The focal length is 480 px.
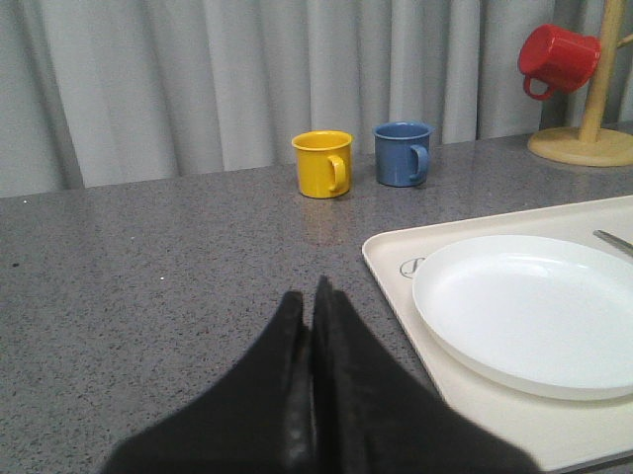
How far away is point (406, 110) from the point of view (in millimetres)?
744

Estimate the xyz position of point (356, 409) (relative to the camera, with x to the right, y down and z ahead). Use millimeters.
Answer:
(6, 28, 69)

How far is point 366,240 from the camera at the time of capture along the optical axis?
509mm

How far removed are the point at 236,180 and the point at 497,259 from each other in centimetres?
39.1

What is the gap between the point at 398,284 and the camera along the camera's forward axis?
1.399 feet

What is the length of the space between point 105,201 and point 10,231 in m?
0.113

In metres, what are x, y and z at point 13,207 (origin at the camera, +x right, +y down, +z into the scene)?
(-0.406, -0.010, 0.653)

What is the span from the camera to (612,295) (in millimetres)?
384

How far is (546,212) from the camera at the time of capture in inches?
20.40

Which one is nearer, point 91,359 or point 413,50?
point 91,359

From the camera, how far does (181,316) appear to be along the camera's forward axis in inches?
16.03

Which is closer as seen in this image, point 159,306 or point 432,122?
point 159,306

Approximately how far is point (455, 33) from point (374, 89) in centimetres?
14.0

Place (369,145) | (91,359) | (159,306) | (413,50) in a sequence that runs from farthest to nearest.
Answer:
(369,145)
(413,50)
(159,306)
(91,359)

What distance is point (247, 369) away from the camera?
8.1 centimetres

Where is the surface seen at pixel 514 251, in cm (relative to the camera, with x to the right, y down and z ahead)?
(18.0, 3.3, 44.4)

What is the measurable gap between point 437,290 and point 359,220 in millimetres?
162

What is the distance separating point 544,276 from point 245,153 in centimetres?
45.8

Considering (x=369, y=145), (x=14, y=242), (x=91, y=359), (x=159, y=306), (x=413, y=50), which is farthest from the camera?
(x=369, y=145)

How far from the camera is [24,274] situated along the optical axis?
48.9cm

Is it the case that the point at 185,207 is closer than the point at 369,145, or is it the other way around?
the point at 185,207

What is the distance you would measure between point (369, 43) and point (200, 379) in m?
0.547

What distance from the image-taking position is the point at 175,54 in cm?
67.2
